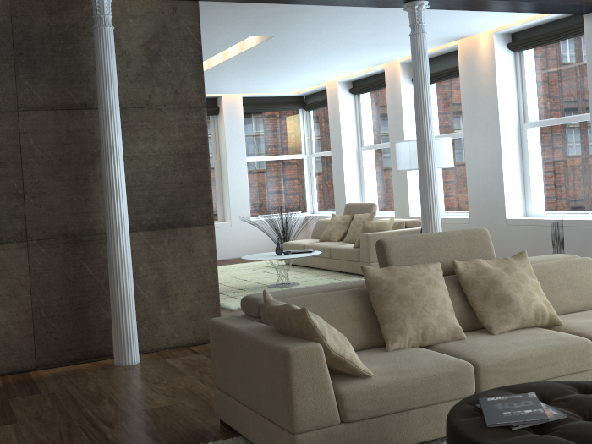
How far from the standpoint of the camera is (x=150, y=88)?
6.08 m

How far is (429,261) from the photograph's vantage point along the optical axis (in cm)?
445

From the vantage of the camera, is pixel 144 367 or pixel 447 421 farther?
pixel 144 367

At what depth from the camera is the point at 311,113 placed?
14.6m

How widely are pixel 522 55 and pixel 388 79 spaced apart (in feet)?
8.08

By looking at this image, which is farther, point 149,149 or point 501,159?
point 501,159

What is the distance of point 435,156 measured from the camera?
7.01 meters

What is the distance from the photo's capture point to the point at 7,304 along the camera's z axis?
5.61 meters

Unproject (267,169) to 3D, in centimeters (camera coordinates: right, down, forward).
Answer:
(-55, -101, 1437)

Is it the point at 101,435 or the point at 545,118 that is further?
the point at 545,118

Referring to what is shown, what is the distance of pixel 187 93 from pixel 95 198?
1174mm

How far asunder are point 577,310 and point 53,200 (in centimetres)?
381

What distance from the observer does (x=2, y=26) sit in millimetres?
5554

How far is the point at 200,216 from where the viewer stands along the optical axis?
20.7 ft

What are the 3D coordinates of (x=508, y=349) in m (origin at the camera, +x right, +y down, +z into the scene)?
(1.08, 0.64, 3.90)

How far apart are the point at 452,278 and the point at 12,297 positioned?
130 inches

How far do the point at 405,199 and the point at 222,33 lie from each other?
176 inches

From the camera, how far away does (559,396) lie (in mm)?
3170

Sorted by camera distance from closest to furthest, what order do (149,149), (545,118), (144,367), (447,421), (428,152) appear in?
(447,421)
(144,367)
(149,149)
(428,152)
(545,118)

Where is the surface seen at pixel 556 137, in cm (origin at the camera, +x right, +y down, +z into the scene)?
(311, -102, 913)

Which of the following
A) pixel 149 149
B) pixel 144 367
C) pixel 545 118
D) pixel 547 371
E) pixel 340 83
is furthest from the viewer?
pixel 340 83

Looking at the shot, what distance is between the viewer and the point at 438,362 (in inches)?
146

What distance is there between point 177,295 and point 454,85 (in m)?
6.13
